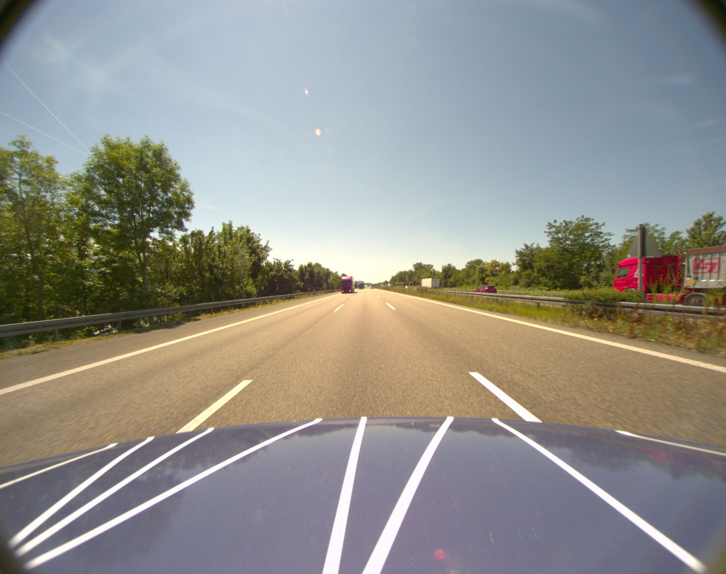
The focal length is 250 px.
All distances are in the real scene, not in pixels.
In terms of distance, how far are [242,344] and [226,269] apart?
53.7 ft

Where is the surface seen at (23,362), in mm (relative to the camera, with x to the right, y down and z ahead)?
(-8528, 1817, 6373)

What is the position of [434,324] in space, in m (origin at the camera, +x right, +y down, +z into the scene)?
(2.83, 1.40, 10.26)

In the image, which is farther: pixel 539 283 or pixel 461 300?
pixel 539 283

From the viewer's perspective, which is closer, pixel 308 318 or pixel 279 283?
pixel 308 318

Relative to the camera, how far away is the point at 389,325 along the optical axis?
10.6m

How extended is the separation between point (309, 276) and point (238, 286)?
3113 centimetres

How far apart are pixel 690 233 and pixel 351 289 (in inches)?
2058

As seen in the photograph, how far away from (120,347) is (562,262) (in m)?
55.3

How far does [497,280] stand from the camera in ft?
201

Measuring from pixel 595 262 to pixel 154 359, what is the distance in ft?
166

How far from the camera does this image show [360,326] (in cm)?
1054

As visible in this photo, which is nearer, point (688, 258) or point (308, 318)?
point (308, 318)

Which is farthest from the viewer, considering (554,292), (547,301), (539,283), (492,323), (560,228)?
(539,283)

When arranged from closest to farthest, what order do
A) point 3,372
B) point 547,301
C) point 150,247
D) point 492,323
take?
point 3,372 < point 492,323 < point 547,301 < point 150,247

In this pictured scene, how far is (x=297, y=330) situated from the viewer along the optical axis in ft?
32.5

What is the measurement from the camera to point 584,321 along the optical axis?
881cm

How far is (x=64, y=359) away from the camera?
6.58m

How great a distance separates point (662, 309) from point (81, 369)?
15.4 m

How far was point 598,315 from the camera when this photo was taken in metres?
8.77

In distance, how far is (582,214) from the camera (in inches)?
1611

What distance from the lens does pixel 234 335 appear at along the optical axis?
9164mm

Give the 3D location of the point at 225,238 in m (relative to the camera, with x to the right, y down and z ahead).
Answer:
(-14.74, -5.48, 27.08)
